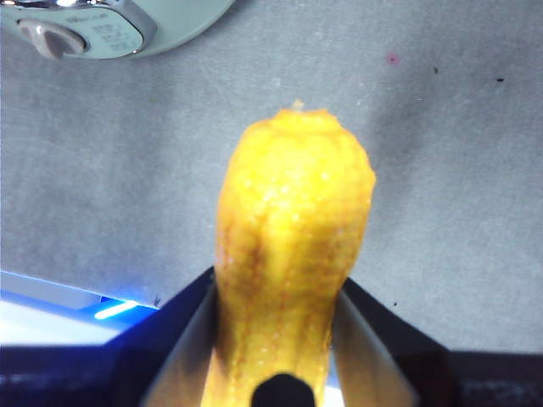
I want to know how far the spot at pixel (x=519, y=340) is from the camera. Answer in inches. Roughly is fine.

13 in

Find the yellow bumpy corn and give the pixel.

(x=293, y=246)

